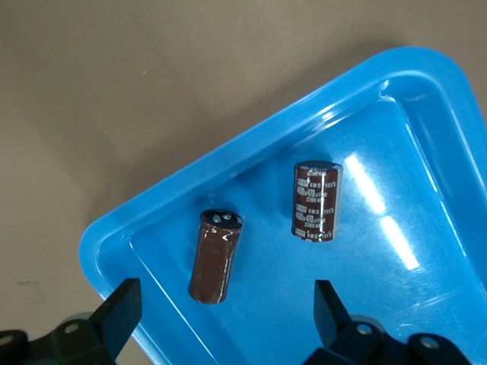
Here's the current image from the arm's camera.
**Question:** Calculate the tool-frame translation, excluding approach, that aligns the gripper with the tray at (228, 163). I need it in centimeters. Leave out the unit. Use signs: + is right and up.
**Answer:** [0.1, 7.5]

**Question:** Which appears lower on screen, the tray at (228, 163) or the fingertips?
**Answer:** the fingertips

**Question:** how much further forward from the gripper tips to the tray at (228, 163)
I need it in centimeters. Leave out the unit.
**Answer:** 1.0

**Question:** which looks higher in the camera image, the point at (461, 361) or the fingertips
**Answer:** the fingertips

